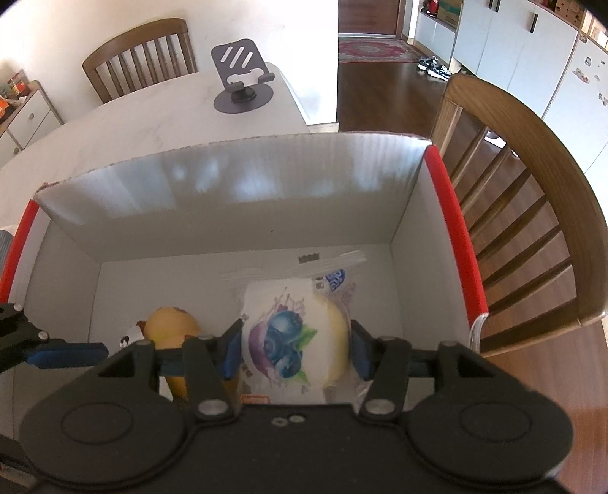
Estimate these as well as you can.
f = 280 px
Question: how far away is the spot at <144, 167> from the camera in this shot
[A] 14.1 centimetres
[B] 6.7 centimetres
[C] 3.1 centimetres
Answer: A

Question: Range to the spot at <373, 255>?
[A] 21.9 centimetres
[B] 35.7 centimetres
Answer: A

Question: the depth at the spot at <330, 128>?
[A] 133.7 centimetres
[B] 286.2 centimetres
Answer: A

Question: depth of the spot at <109, 183>
[A] 7.5 centimetres
[B] 28.6 centimetres
[C] 55.7 centimetres
[D] 14.7 centimetres
Answer: D

Question: how far away is the spot at <152, 324> from the camera in this shot
[A] 24.9 centimetres
[B] 16.5 centimetres
[C] 10.9 centimetres
[D] 37.6 centimetres
Answer: B

Question: Guess how far the spot at <332, 219> is from the lens.
[A] 55.4 centimetres
[B] 39.1 centimetres
[C] 19.4 centimetres
[D] 27.6 centimetres
Answer: C

